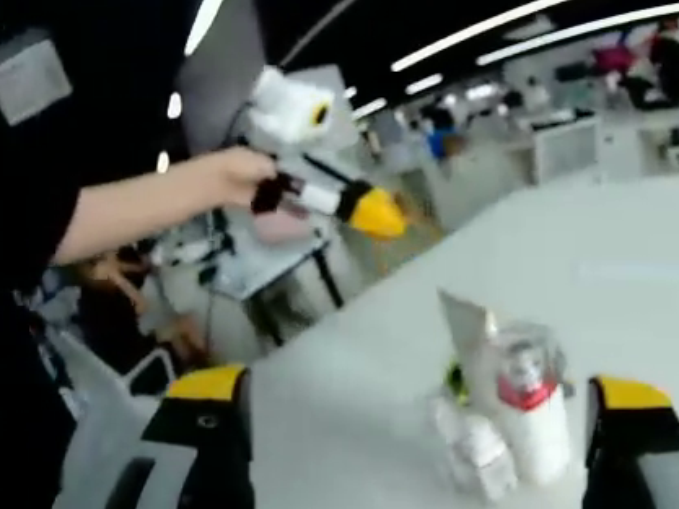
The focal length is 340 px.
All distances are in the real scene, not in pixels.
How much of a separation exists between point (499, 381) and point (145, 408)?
2.594ft

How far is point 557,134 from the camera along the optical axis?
4.664 feet

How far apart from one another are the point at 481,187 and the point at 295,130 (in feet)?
8.693

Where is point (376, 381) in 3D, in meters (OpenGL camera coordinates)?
(0.048, -0.186, -0.480)

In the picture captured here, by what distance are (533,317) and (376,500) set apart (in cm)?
34.2

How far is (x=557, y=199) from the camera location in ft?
2.847

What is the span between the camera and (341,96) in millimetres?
4586

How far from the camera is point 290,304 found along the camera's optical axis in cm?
222.0

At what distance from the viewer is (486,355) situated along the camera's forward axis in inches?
8.78

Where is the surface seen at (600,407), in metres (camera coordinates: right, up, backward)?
(0.072, -0.048, -0.073)

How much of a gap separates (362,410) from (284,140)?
346mm

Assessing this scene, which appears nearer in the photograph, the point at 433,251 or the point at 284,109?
the point at 284,109

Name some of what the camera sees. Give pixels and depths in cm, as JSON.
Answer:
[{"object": "small bottle", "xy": [473, 454], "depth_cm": 20.5}, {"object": "sachet", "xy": [466, 324], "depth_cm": 23.6}, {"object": "red-collared tube", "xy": [533, 405], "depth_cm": 18.7}]

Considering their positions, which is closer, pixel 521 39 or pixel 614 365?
pixel 614 365

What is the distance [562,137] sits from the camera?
1.429 m

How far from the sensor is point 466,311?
23.1 cm

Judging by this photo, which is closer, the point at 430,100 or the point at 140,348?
the point at 140,348

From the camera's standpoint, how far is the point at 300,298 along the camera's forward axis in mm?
2208
